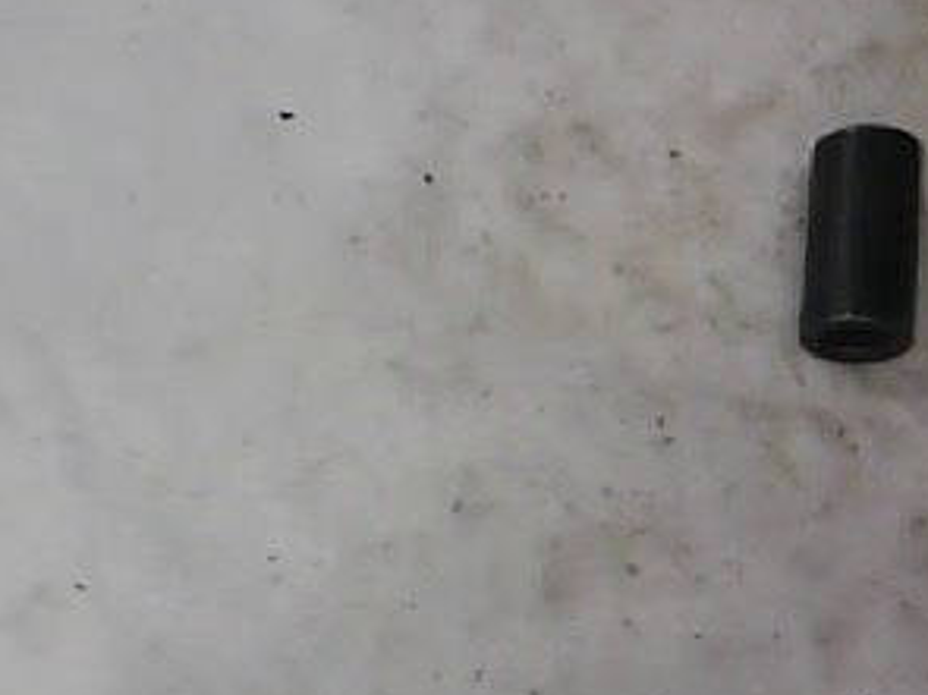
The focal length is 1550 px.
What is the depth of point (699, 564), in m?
0.246
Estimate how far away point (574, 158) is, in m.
0.261
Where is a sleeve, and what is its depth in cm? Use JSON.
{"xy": [866, 246], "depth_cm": 24.2}
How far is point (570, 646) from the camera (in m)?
0.242
